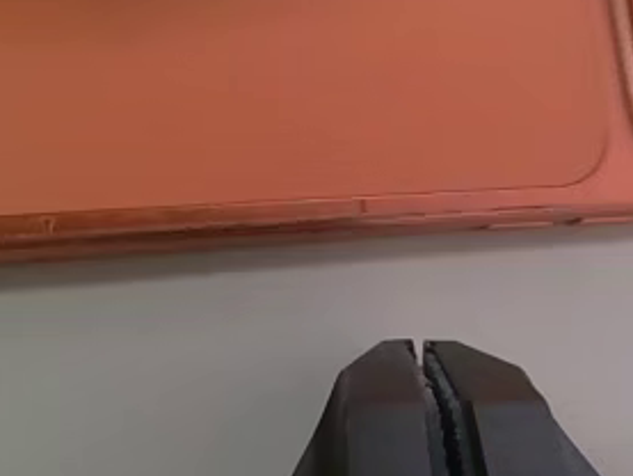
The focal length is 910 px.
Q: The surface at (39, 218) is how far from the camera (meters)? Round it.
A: 0.09 meters
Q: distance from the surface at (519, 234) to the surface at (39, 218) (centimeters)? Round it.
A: 6 centimeters
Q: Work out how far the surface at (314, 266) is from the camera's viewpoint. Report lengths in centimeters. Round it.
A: 11 centimeters
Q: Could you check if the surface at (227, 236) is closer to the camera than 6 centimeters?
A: nope
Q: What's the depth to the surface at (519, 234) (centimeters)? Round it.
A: 12 centimeters
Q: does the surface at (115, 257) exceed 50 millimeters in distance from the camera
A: yep
